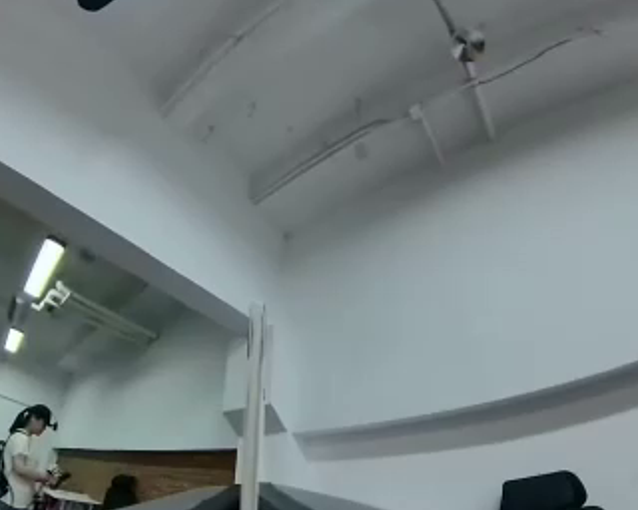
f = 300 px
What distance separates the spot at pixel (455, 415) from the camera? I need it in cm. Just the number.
126.9
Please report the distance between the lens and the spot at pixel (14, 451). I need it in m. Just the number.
1.199
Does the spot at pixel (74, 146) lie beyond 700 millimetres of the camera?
yes
